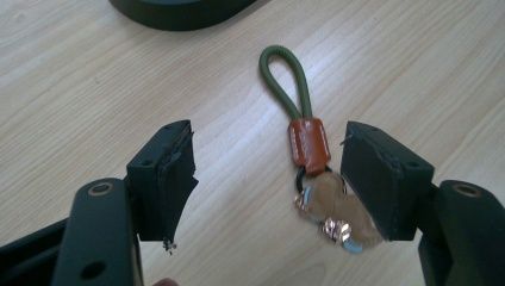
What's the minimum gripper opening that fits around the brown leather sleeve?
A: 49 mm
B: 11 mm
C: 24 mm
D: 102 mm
C: 24 mm
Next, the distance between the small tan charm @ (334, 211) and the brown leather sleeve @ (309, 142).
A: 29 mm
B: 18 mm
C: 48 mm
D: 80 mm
C: 48 mm
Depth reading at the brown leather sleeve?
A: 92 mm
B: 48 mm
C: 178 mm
C: 178 mm
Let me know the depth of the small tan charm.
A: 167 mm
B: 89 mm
A: 167 mm
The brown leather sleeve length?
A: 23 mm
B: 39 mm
B: 39 mm
